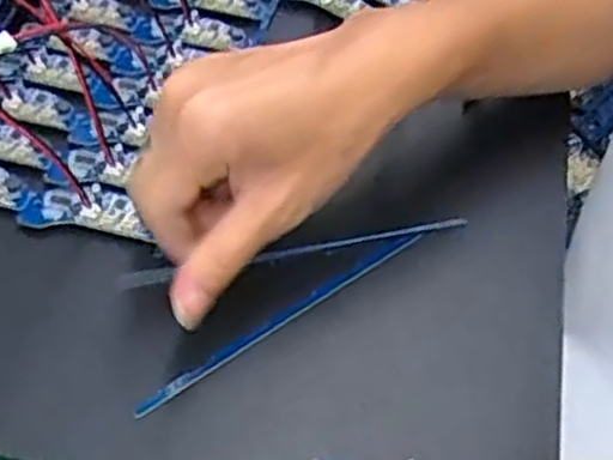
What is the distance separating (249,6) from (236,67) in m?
0.166

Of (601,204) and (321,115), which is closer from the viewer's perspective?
(321,115)

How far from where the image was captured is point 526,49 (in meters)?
0.369

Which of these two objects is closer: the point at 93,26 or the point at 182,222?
the point at 182,222

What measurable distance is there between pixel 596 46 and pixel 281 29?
174 mm

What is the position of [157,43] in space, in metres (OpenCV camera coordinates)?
(-0.080, -0.100, 0.454)

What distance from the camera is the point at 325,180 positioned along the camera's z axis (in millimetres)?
327

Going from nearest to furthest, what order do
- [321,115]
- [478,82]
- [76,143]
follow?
[321,115] < [478,82] < [76,143]

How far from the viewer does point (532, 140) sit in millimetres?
423

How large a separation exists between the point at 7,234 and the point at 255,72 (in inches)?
5.77

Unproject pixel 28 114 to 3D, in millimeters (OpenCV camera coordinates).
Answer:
(-138, -57, 418)

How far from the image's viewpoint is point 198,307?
1.043 ft

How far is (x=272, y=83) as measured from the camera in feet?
1.041

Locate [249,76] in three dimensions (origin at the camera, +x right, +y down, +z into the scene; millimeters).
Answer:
(-22, -58, 319)

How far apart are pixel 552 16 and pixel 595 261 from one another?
0.414 ft

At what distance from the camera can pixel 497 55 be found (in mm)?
362

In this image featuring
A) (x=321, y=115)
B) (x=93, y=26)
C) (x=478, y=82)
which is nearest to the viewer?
(x=321, y=115)

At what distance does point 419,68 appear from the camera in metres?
0.335

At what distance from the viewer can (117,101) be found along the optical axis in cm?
42.7

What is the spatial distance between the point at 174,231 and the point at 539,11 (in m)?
0.189

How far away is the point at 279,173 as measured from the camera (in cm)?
31.8

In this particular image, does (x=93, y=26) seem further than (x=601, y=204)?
Yes

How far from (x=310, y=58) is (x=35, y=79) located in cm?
17.4
